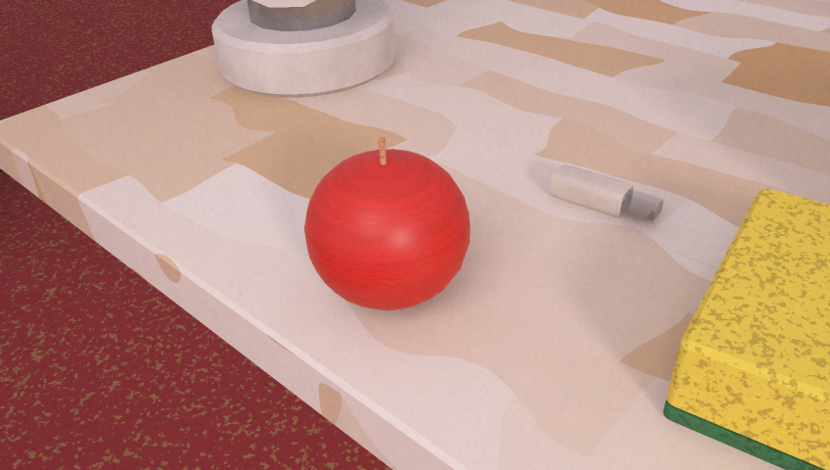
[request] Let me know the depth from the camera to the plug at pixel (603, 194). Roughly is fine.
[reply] 33 centimeters, roughly.
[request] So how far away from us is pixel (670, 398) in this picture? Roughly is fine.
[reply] Approximately 23 centimeters.
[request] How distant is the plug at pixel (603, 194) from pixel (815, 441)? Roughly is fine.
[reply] The distance is about 15 centimeters.
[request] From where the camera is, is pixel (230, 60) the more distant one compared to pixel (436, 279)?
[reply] yes
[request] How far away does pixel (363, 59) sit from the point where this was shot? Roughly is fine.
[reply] About 45 centimeters.
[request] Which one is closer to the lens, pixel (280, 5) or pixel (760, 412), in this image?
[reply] Should be pixel (760, 412).
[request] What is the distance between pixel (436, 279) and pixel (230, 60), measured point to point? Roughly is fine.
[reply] Best guess: 26 centimeters.
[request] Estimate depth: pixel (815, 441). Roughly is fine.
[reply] Pixel (815, 441) sits about 21 centimeters away.
